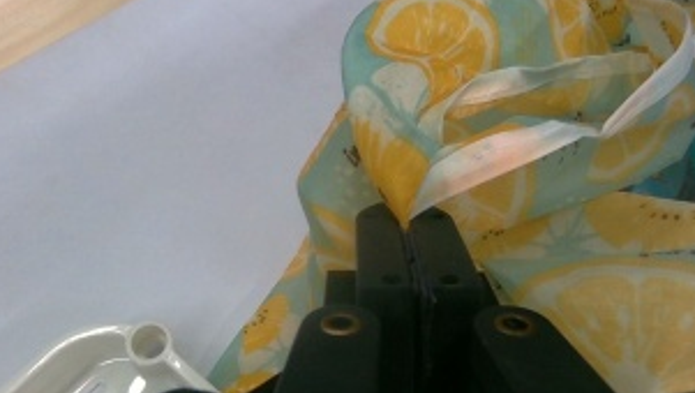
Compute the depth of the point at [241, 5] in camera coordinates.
Approx. 30.8 centimetres.
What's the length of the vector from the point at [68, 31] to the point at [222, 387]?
Approx. 21.2 centimetres.
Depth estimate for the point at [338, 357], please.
Approx. 6.5 centimetres.
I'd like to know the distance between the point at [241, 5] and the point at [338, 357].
Approx. 28.6 centimetres.
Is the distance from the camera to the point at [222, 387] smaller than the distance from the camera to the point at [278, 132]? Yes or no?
Yes.
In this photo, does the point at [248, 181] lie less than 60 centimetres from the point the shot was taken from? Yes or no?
Yes.
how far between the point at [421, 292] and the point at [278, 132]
Approx. 21.0 centimetres.
